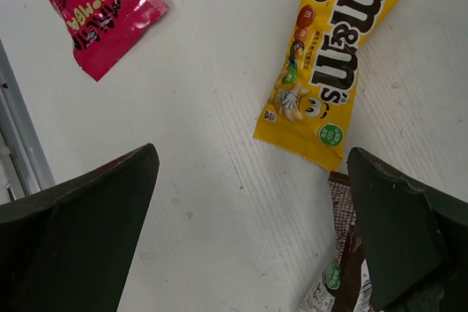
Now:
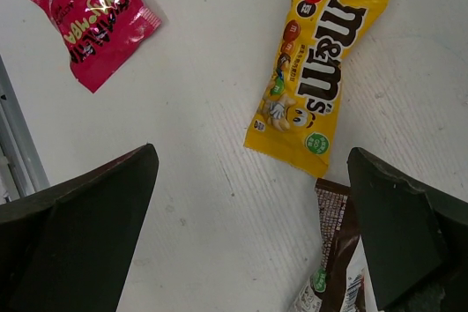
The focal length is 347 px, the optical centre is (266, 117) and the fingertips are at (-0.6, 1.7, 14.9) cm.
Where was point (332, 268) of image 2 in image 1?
[347, 264]
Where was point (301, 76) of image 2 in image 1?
[316, 64]
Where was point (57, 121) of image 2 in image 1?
[60, 110]
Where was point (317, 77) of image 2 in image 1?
[332, 65]
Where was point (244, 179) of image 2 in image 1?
[253, 171]
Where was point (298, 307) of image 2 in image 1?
[309, 304]
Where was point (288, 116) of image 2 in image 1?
[301, 106]
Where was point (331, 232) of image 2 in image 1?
[346, 227]
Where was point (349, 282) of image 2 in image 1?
[364, 279]
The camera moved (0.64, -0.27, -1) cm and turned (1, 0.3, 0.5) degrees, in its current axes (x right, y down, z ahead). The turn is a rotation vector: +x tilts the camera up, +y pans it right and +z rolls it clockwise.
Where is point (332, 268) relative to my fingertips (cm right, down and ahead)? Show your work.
Match in image 1: (347, 264)
Lens distortion: small
With the camera's turn undone = (347, 264) rotated by (-1, -0.3, -0.5) degrees = (347, 270)
Parallax in x = 347 - 332 = 15 px
Pixels from centre = 347 - 266 = 81 px
Depth = (focal length · move right - pixels from centre · move ahead) / parallax = (347 · 0.64 - 81 · (-1)) / 15 = (222.08 - (-81)) / 15 = 303.08 / 15 = 20.2 cm
Right of the camera = (x - centre x) · depth / focal length = (332 - 266) · 20.2 / 347 = 3.8 cm
Down from the camera = (y - centre y) · depth / focal length = (268 - 117) · 20.2 / 347 = 8.8 cm
From the fingertips = (right, down, depth) - fingertips = (3.8, 8.8, 20.2) - (-0.6, 1.7, 14.9) = (4.4, 7.1, 5.3) cm
Between the fingers? no
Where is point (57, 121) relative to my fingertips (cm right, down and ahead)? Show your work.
Match in image 1: (60, 110)
Lens distortion: small
With the camera's turn undone = (60, 110) rotated by (-1, -0.3, -0.5) degrees = (58, 118)
Parallax in y = 118 - 121 = -3 px, too small to triangulate
Estimated depth ≈ 29.9 cm
Right of the camera ≈ -18.2 cm
Down from the camera ≈ 0.3 cm
From the fingertips = (right, down, depth) - fingertips = (-18.2, 0.3, 29.9) - (-0.6, 1.7, 14.9) = (-17.6, -1.4, 15.0) cm
Between the fingers? no
